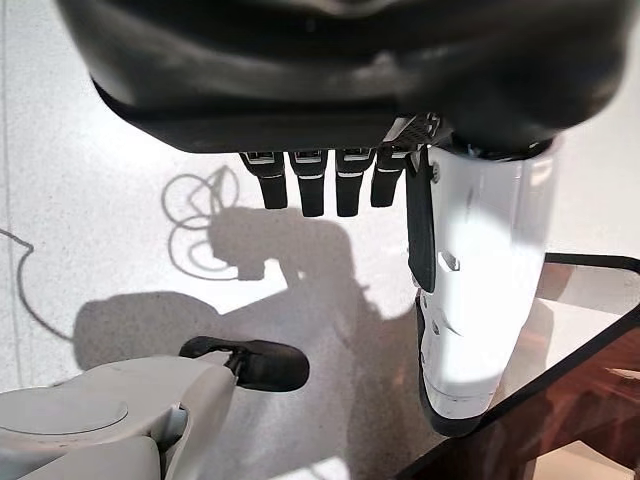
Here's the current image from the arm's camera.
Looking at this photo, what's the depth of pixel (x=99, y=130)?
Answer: Its depth is about 19.3 in.
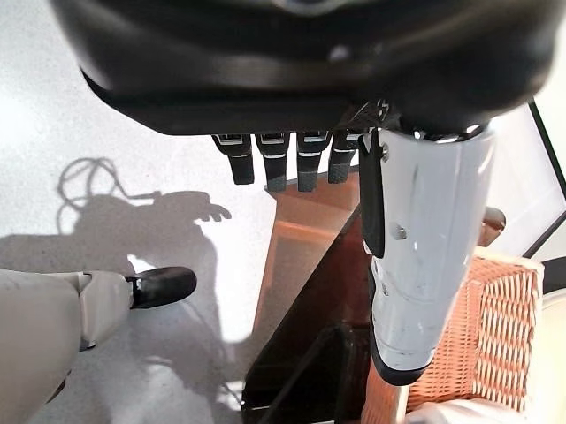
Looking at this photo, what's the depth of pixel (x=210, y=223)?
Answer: Its depth is about 22.7 in.
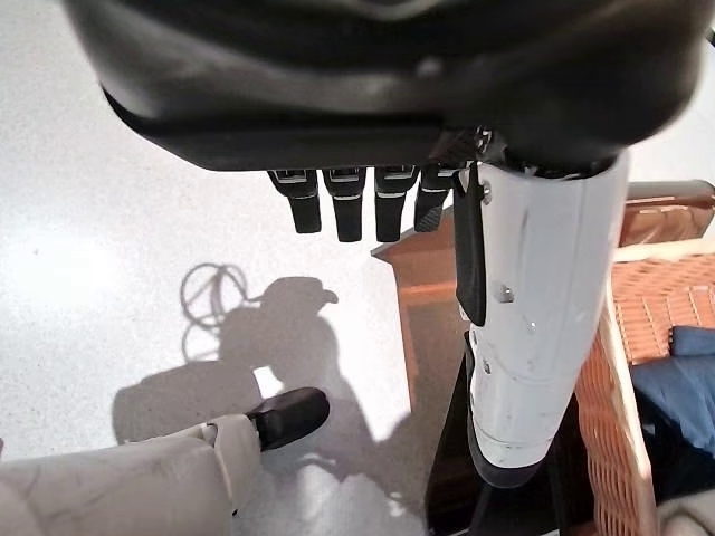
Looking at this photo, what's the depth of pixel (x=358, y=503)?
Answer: Its depth is about 20.3 in.
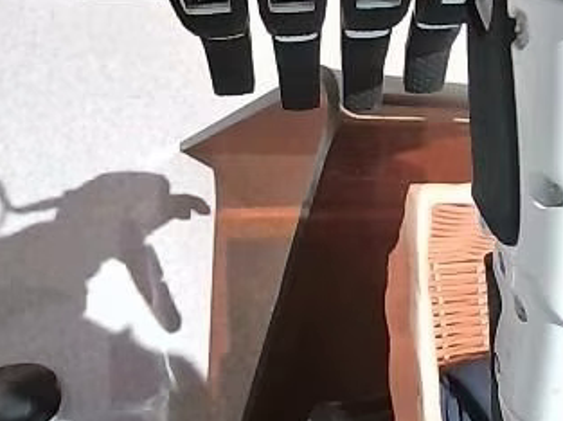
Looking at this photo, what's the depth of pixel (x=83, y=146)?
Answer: Its depth is about 23.7 in.
